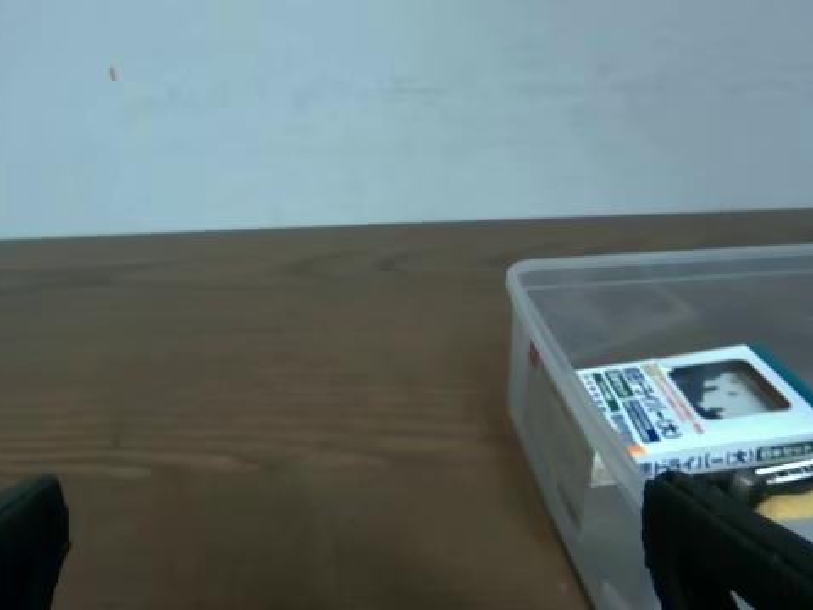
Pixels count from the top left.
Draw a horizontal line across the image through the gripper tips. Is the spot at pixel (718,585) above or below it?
Below.
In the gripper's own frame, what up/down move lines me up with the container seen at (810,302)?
Down by 82 millimeters.
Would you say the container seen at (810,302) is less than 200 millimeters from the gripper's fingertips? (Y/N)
N.
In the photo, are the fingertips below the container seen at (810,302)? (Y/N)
Y.
